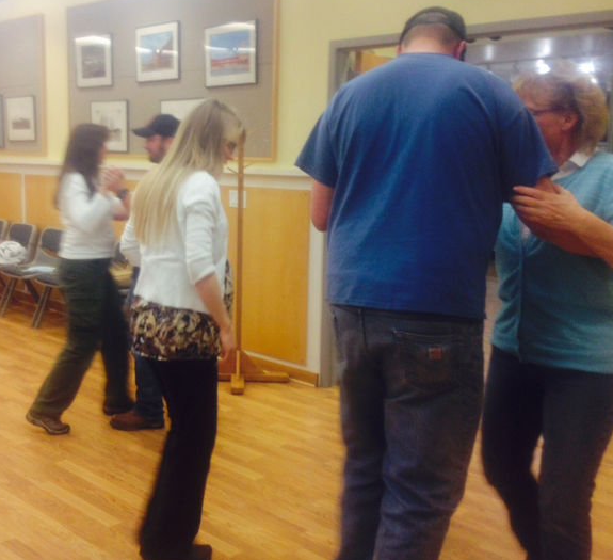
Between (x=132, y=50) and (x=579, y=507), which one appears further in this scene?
(x=132, y=50)

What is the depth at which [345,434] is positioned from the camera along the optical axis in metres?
1.60

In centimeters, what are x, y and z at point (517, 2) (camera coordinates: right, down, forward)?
(101, -133, 339)

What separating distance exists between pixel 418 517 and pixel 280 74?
3397mm

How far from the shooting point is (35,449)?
321 cm

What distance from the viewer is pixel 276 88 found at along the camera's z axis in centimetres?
433

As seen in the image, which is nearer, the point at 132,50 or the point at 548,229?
the point at 548,229

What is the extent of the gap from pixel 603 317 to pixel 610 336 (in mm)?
44

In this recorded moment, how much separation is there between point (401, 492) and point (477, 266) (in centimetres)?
49

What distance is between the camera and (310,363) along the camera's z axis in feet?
14.4

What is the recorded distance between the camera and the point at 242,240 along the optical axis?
14.6ft

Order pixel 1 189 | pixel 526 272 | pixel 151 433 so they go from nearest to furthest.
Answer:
pixel 526 272 < pixel 151 433 < pixel 1 189

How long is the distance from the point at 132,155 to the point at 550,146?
4.24 meters

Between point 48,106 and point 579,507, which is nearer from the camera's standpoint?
point 579,507

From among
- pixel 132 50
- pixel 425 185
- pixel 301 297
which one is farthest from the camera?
pixel 132 50

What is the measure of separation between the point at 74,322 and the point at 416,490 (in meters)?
2.25

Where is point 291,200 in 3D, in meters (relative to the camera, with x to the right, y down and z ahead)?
(-0.09, -0.49, 4.31)

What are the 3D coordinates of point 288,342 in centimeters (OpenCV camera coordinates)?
(-11, 40, 447)

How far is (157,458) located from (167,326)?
4.39 feet

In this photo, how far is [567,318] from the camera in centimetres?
157

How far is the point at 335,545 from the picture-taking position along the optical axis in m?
2.43

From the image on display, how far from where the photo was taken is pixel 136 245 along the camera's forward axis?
2.99 m

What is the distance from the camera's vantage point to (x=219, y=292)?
80.1 inches
